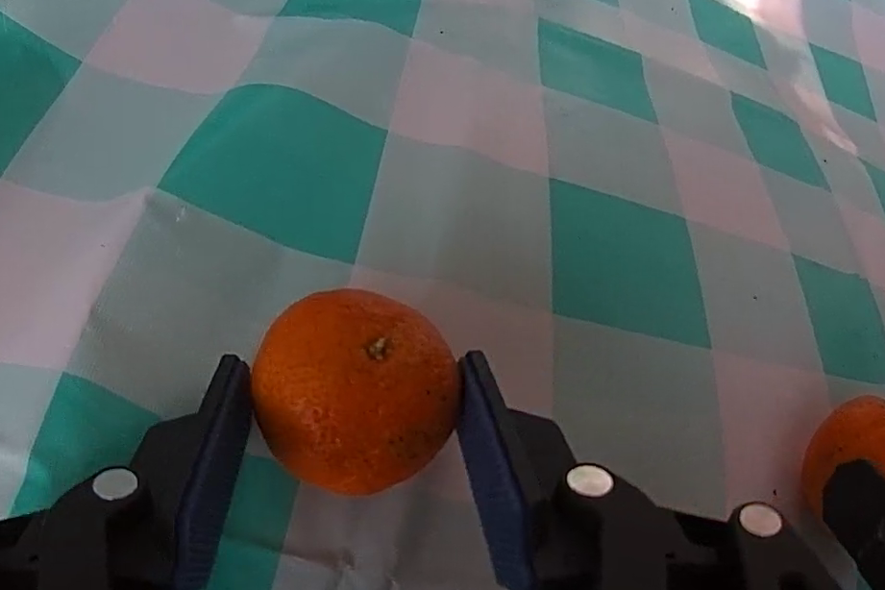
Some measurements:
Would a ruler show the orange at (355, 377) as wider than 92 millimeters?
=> No
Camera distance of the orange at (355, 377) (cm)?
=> 10
